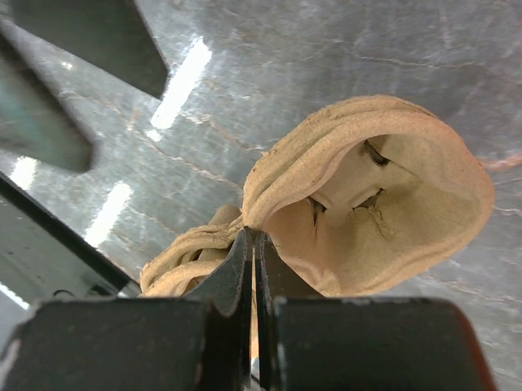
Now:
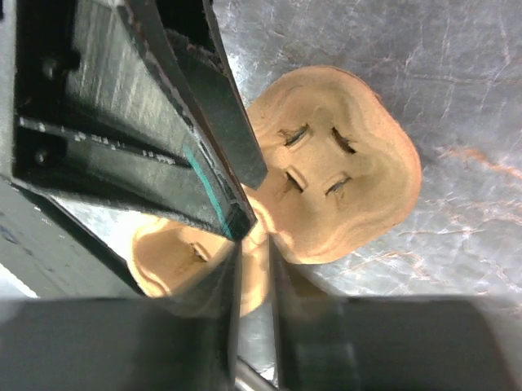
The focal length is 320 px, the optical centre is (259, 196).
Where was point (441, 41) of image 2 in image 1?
[387, 24]
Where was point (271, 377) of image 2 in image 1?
hidden
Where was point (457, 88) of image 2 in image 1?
[401, 70]
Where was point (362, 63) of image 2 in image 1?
[313, 43]
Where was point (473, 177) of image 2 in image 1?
hidden
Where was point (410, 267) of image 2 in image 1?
hidden
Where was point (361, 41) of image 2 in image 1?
[312, 21]
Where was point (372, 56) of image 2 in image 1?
[322, 37]
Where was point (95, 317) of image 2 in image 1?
on the gripper
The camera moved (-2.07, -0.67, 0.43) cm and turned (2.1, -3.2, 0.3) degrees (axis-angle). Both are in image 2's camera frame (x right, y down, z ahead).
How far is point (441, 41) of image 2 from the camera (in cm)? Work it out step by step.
Match in image 1: (387, 24)
Lens distortion: small
Corrected for the turn = (387, 24) rotated by (-2.1, 3.2, -0.3) degrees = (405, 34)
Disparity in x = 405 - 441 = -36 px
Pixels from centre = 405 - 259 = 146 px
Depth = (focal length · move right - pixels from centre · move ahead) / disparity = (320 · (-2.07) - 146 · 0.43) / (-36) = (-662.4 - 62.78) / (-36) = -725.18 / (-36) = 20.1 cm
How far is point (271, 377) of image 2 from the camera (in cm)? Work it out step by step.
Match in image 1: hidden, so can't triangulate
Estimated depth ≈ 32.2 cm
